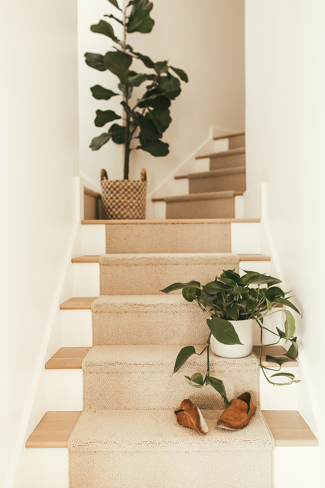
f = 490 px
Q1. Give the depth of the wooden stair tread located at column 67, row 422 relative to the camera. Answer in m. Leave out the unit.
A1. 1.800

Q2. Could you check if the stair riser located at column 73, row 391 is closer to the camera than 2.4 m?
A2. yes

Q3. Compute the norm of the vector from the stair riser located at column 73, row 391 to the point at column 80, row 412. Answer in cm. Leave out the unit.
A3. 8.4

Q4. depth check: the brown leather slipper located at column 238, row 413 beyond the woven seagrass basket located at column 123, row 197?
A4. no

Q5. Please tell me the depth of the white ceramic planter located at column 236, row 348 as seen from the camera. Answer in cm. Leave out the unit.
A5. 189.2

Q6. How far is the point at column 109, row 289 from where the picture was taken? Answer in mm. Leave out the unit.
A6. 2327

